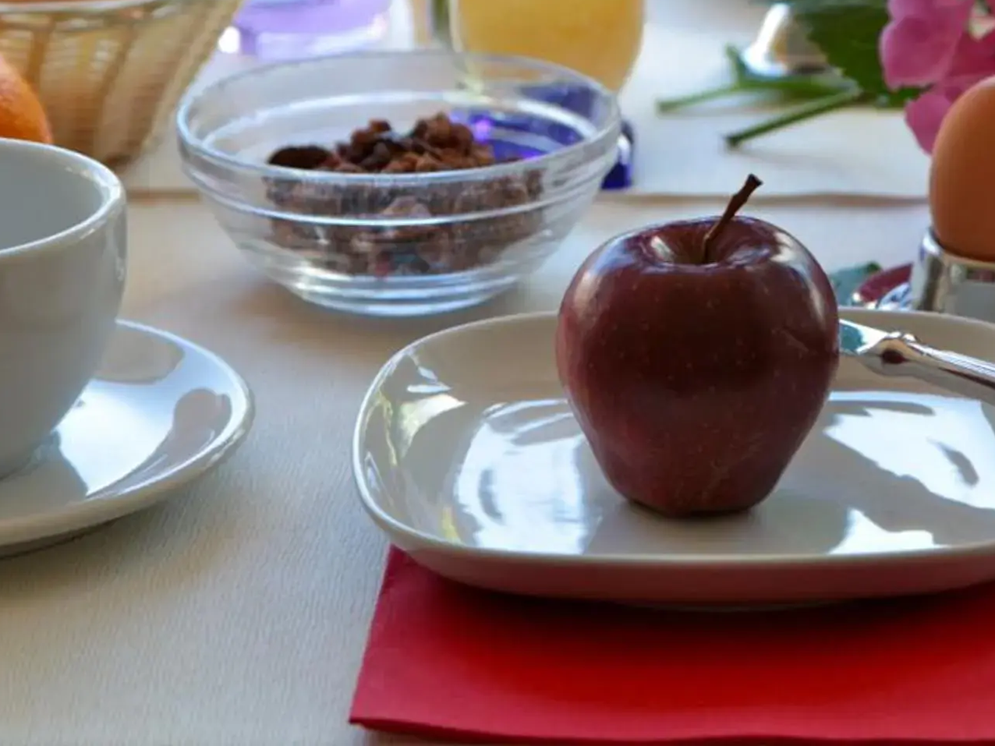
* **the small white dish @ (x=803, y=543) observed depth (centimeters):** 101.9
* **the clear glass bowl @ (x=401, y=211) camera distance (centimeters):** 116.4
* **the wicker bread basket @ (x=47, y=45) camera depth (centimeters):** 126.0
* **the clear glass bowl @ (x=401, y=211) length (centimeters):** 12.9
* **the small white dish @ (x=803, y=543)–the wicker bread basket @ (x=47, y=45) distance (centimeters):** 36.6
